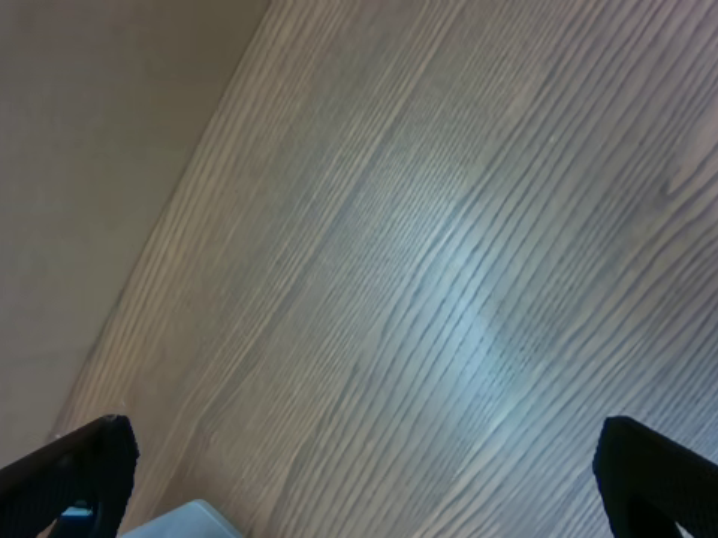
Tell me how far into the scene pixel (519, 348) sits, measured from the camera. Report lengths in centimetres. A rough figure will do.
Approximately 38cm.

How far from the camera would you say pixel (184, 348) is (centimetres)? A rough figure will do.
Close to 49cm.

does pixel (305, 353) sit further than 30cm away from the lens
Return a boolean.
True

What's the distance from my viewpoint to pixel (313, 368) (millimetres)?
The camera is 438mm from pixel (313, 368).

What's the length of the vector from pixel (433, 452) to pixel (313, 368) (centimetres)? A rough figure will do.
Estimated: 13cm.

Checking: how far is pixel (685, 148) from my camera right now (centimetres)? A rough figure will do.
Maybe 34cm.

